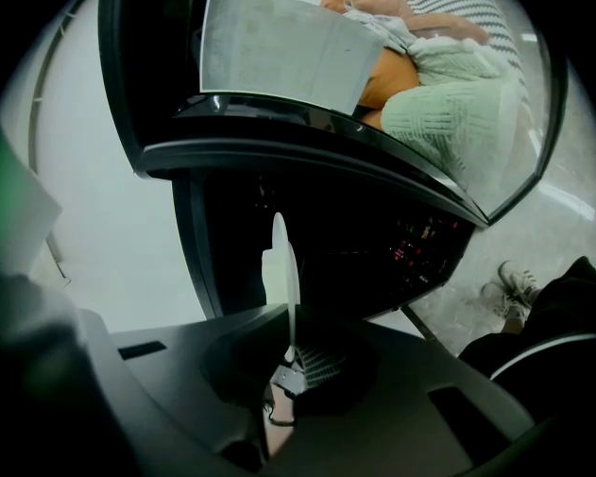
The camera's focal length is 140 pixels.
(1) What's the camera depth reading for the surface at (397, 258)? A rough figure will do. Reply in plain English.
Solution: Depth: 623 mm.
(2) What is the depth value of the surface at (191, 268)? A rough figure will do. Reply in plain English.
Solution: 147 mm.
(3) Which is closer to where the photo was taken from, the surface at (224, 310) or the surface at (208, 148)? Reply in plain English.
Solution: It's the surface at (208, 148).
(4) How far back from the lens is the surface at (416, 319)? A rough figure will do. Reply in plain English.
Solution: The camera is 694 mm from the surface at (416, 319).
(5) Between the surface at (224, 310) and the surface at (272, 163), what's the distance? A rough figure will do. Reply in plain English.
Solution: My estimate is 221 mm.
